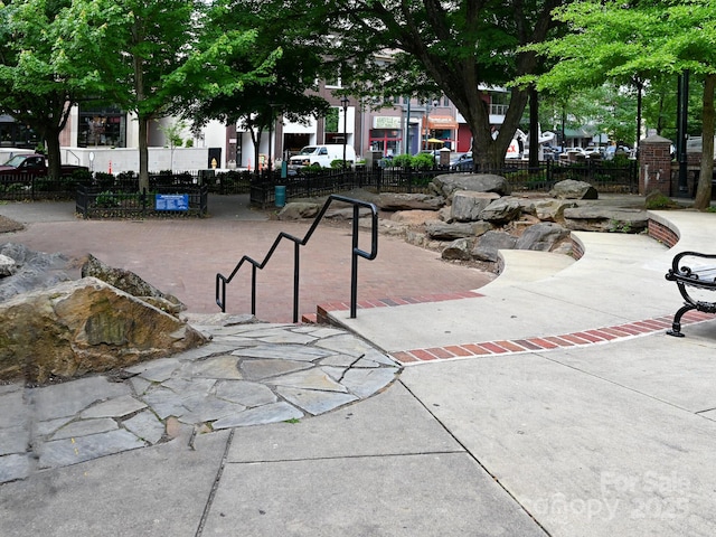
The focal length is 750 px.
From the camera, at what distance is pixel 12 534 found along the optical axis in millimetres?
2973

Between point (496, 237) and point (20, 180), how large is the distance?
62.7 ft

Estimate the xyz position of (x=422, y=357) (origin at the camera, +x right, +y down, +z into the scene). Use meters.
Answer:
(0.46, 0.64, 5.40)

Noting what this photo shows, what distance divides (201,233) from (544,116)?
59.1m

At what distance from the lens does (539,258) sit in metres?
12.7

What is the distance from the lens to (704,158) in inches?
659

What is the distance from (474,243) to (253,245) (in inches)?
204

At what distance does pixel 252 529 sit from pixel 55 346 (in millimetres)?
2498

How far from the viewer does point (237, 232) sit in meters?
20.0

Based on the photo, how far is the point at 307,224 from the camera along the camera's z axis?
22.0m

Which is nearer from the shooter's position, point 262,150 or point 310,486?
point 310,486

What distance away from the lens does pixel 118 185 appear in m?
25.7

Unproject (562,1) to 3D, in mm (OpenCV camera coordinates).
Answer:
(7198, -9407, 26438)

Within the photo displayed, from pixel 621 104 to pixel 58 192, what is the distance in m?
34.5

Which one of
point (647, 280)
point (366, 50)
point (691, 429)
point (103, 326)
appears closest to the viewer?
point (691, 429)

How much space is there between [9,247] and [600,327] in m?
9.88

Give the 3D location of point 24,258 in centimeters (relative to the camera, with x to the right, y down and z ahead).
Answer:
(-545, -16, 1223)

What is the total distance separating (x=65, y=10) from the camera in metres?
19.9

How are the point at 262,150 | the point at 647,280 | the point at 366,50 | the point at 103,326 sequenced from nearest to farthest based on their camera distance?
1. the point at 103,326
2. the point at 647,280
3. the point at 366,50
4. the point at 262,150

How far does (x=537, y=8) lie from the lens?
95.7ft

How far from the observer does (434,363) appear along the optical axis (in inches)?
208

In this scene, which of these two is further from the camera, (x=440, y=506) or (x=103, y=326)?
(x=103, y=326)

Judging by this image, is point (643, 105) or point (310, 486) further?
point (643, 105)
